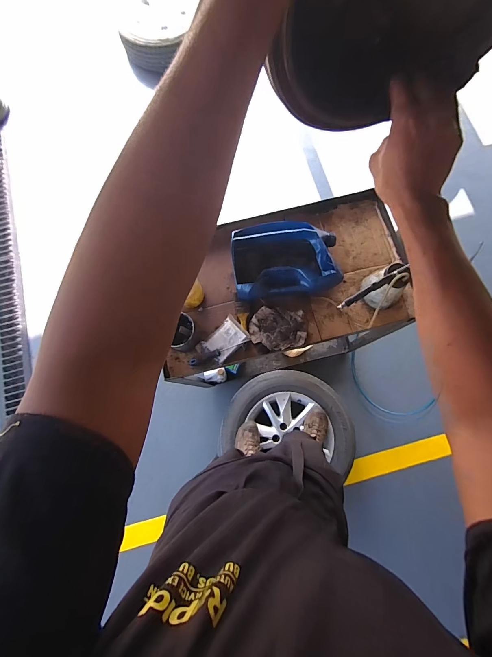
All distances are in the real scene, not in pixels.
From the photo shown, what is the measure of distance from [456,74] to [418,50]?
0.051 metres

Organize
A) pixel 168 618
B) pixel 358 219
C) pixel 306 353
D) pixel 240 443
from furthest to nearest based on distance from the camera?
1. pixel 306 353
2. pixel 240 443
3. pixel 358 219
4. pixel 168 618

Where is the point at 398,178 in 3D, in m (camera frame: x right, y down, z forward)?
(0.178, -0.175, 0.362)

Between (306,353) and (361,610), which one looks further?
(306,353)

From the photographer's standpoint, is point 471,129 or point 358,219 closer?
point 358,219

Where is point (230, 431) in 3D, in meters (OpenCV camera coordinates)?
(-0.072, 0.486, 1.465)

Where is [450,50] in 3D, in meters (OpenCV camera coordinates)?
(0.225, -0.305, 0.340)

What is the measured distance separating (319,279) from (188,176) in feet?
2.708

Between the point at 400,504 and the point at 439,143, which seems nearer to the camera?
the point at 439,143

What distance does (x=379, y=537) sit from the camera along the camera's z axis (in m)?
1.482

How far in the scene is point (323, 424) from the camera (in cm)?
144.5

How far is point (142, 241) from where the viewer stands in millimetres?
180

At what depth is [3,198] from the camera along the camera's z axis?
212.7cm

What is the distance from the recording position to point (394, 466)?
5.010ft

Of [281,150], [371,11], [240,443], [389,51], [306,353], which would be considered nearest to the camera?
[371,11]

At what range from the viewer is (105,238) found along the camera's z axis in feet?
0.601

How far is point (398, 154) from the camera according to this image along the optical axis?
0.356 m

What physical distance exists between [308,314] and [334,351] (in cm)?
79.0

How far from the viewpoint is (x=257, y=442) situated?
1.426 m

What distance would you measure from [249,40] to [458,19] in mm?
298

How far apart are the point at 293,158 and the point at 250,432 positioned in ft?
5.589

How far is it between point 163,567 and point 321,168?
2.196m

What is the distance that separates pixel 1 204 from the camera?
2.076 meters
